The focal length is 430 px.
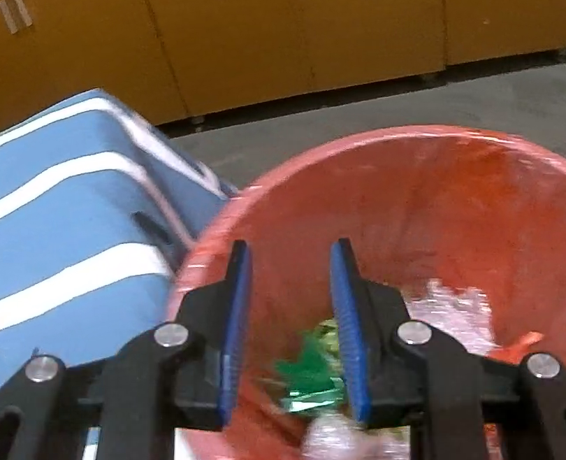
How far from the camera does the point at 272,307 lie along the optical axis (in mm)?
309

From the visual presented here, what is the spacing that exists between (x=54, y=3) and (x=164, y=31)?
1.061ft

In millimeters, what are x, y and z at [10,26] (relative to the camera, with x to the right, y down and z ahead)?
(-779, -531, 930)

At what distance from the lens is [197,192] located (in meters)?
0.518

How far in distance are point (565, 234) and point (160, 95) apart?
43.57 inches

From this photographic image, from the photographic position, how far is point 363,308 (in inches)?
3.68

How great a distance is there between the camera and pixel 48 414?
2.44 inches

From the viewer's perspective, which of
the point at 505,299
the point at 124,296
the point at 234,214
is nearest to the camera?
the point at 124,296

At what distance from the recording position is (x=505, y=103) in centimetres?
103.5

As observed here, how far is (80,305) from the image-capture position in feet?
0.823

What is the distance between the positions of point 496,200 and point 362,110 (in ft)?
3.023

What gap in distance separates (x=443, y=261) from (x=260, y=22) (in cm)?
85.6

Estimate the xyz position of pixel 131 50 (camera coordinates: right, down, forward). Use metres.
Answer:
(-0.411, -0.465, 1.025)

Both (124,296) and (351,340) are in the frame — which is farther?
(124,296)

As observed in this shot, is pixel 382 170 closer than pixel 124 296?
No

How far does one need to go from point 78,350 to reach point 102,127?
0.853 feet

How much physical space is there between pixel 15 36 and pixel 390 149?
116.5 centimetres

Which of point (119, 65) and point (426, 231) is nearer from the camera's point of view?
point (426, 231)

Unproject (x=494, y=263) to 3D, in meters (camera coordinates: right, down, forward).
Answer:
(0.172, 0.033, 0.324)

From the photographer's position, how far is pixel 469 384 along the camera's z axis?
2.69 inches

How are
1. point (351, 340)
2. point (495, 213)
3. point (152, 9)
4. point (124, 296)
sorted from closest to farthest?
point (351, 340) → point (124, 296) → point (495, 213) → point (152, 9)

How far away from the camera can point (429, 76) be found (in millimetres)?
1182

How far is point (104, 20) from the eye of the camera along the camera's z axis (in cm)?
95.3
